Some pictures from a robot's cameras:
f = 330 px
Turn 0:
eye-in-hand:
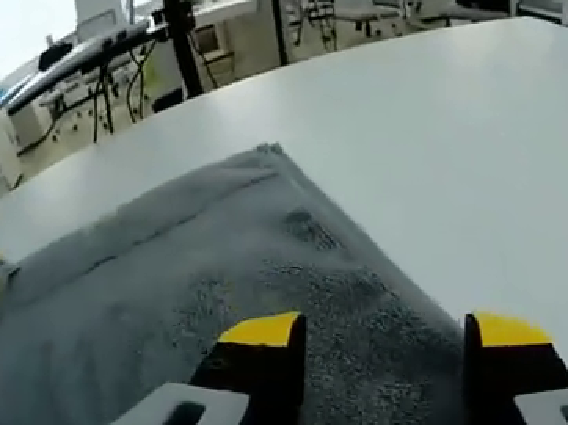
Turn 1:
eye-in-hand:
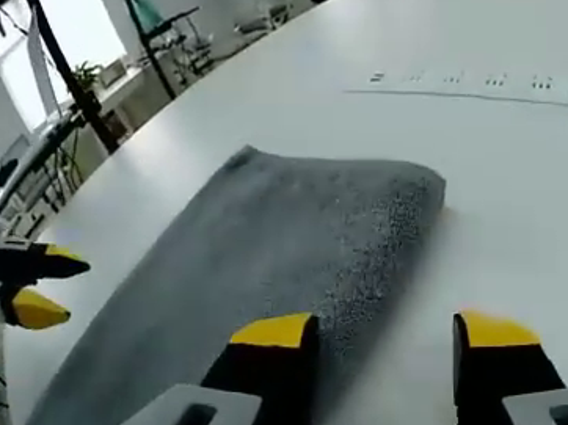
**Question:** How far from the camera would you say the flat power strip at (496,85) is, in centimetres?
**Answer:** Approx. 22.3 centimetres

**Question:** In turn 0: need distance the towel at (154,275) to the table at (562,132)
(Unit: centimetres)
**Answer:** Approx. 35.1 centimetres

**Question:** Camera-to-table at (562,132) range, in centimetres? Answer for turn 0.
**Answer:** Approx. 21.4 centimetres

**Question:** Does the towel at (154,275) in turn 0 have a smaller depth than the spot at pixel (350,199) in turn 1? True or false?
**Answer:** False

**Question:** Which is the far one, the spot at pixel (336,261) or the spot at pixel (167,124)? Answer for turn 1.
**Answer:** The spot at pixel (167,124)

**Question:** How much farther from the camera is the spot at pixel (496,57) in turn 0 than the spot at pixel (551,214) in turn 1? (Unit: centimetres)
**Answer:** 23.4 centimetres

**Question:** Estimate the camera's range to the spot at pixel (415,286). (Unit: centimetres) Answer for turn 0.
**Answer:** Approx. 15.9 centimetres

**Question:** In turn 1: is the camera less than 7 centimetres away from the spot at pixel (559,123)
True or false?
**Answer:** False

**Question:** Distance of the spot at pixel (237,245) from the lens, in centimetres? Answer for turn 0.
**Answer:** Approx. 21.2 centimetres

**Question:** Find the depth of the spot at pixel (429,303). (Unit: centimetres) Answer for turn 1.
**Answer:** Approx. 14.1 centimetres

